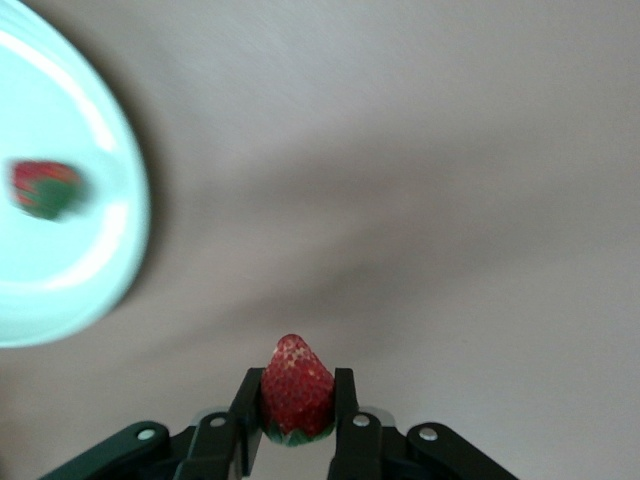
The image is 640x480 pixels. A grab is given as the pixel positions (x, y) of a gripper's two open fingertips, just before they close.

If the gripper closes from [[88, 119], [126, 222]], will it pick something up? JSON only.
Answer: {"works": false, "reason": "misses"}

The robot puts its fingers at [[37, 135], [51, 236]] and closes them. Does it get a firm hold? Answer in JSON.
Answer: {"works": true}

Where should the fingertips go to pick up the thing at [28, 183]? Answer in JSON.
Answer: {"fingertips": [[28, 134], [71, 234]]}

